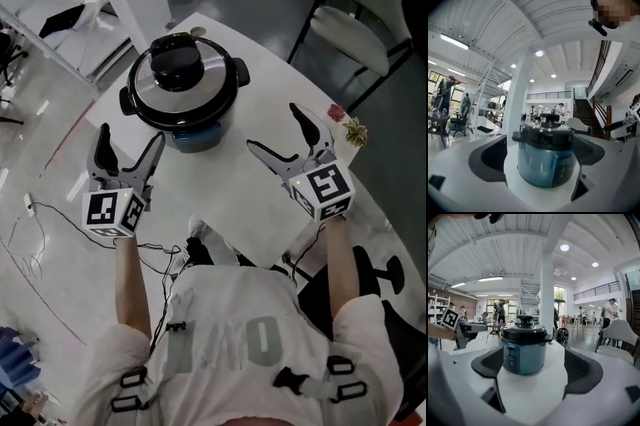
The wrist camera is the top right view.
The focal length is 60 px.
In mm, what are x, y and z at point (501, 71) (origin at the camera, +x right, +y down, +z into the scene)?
(-767, -774, 1264)

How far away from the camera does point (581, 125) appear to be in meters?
0.996

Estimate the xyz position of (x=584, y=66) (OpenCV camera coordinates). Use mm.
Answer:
(4907, -3998, 4436)

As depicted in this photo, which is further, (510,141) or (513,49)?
(513,49)

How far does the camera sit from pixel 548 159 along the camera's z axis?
0.136 meters

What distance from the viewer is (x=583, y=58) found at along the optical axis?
12.199 feet

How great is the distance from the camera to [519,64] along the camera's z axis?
3.910 ft

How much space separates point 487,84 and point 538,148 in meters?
1.305

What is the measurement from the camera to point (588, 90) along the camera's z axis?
165.46 inches

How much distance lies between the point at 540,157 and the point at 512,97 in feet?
3.288

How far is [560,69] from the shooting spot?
594.1 cm

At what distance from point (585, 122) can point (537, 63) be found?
250.73 inches

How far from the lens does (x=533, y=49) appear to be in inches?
51.52

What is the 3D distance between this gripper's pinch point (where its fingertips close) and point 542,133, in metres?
0.059

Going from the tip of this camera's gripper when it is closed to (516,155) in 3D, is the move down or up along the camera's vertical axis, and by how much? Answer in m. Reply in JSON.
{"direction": "down", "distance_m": 0.268}

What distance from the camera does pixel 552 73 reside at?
665.2 centimetres

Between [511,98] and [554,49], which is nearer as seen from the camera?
[511,98]

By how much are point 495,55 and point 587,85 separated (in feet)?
24.745

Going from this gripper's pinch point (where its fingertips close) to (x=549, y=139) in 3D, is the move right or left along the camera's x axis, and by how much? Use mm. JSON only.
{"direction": "right", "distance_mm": 21}

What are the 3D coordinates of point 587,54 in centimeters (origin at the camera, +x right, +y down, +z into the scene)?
(428.9, -428.4, 315.3)

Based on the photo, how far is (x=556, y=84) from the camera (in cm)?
659.3

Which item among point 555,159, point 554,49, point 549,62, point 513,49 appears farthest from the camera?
point 549,62

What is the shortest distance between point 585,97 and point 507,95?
262.24 inches

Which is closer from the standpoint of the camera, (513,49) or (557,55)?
(513,49)

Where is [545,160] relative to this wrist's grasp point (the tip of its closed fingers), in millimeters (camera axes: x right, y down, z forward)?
(7, 96, 28)

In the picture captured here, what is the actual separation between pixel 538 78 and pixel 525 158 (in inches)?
335.33

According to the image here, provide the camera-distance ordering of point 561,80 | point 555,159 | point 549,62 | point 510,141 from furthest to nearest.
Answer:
point 561,80
point 549,62
point 510,141
point 555,159
